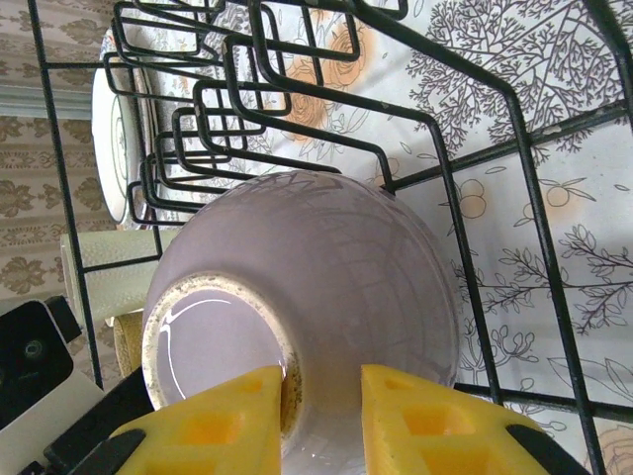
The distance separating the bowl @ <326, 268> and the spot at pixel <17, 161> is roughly 84.6 cm.
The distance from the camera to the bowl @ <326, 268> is 9.8 cm.
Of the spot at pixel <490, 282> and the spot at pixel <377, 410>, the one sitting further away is the spot at pixel <490, 282>.
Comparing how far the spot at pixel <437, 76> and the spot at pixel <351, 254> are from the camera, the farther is the spot at pixel <437, 76>.
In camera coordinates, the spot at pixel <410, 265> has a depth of 11.2 cm.
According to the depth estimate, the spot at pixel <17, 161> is 71.0 cm from the camera.
